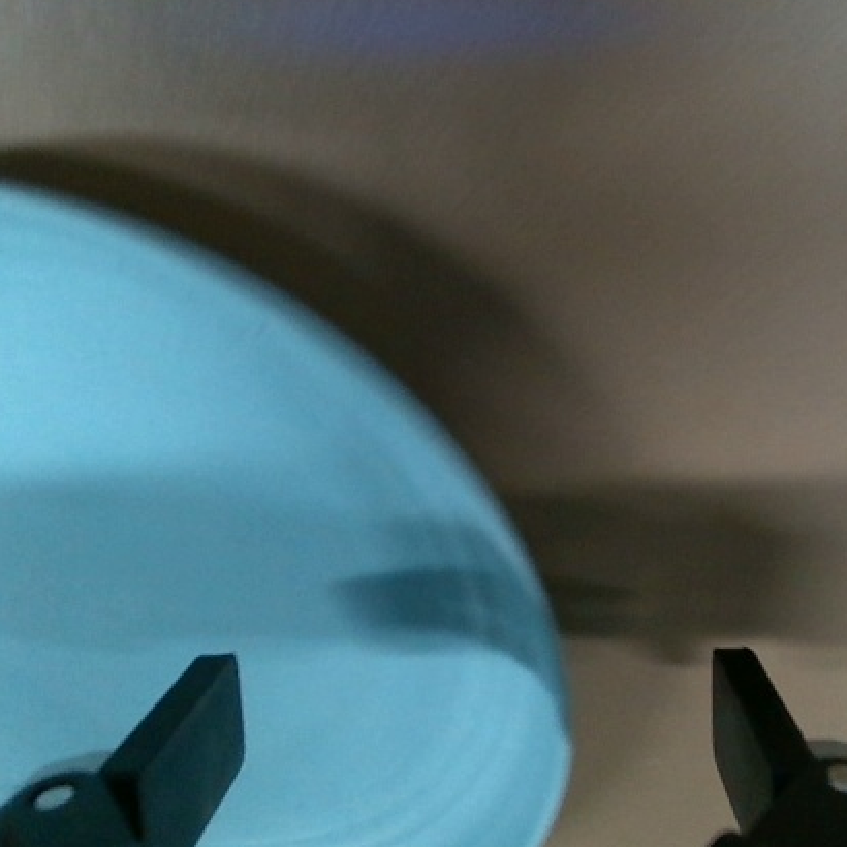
Work out how much the end effector should move sideways and vertically to point at the light blue plate at pixel (139,467). (in cm)
6.7 cm left, 4.1 cm up
Tell me the distance between the camera and the light blue plate at pixel (139,467). (in cm)
15.7 cm
